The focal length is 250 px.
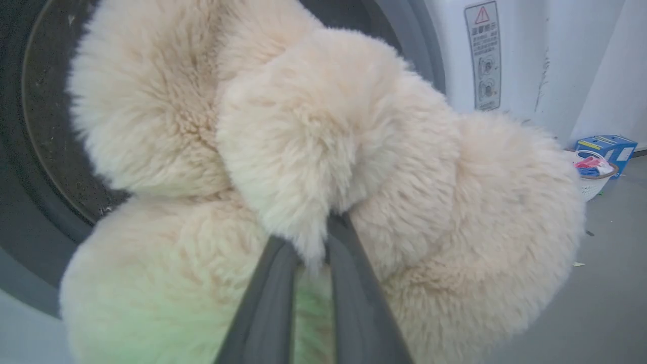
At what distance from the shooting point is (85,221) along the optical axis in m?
0.22

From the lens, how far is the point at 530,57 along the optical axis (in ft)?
0.54

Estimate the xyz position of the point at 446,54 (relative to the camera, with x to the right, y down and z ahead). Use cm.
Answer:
(8.0, -7.7, 15.3)

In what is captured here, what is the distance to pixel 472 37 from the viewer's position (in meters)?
0.15

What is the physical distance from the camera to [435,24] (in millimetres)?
142

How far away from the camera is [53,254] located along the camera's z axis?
172mm

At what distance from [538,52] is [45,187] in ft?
1.28

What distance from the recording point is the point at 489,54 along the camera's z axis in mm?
160

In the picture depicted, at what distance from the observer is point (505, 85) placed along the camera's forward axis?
0.573 feet

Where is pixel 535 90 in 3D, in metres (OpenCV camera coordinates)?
(0.163, -0.065, 0.179)

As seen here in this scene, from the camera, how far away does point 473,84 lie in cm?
16.9

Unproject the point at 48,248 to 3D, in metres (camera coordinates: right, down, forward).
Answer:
(-0.198, 0.053, 0.170)

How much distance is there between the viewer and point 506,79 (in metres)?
0.17
